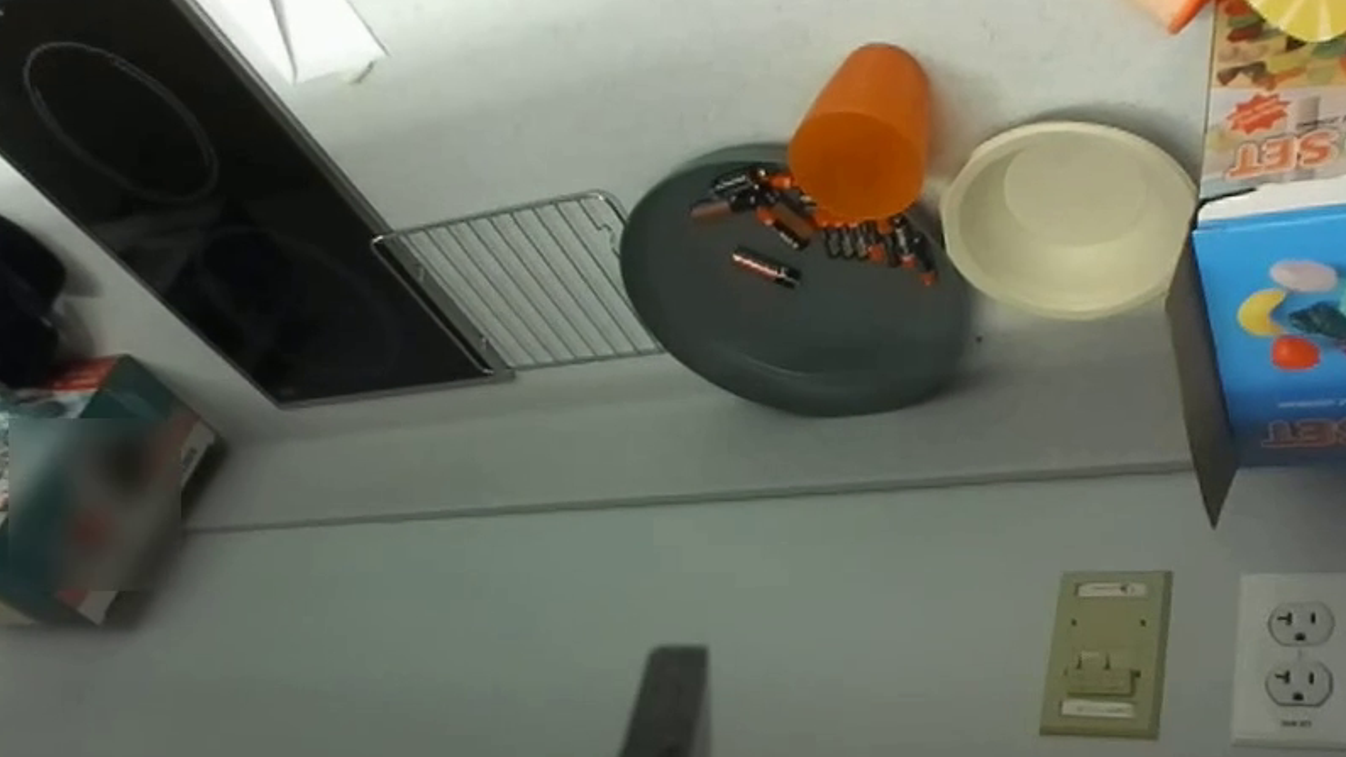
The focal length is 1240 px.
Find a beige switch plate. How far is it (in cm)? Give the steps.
Pixel: (1103, 654)
Edge pixels: (1051, 647), (1165, 658)
Size in the image = √((1165 − 1051)² + (658 − 647)²) = 115 px
True size ≈ 7.0 cm
Depth = focal length × true size ÷ size in the image = 1240 × 7.0 ÷ 115 = 75.5 cm
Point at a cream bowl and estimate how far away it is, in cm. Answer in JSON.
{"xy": [1069, 217], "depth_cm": 79.9}
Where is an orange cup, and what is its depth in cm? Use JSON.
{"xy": [864, 132], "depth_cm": 68.5}
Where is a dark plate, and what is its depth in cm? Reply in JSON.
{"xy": [791, 327], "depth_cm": 93.2}
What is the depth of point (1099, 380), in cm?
89.0
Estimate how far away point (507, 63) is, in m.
0.812
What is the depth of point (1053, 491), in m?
0.852
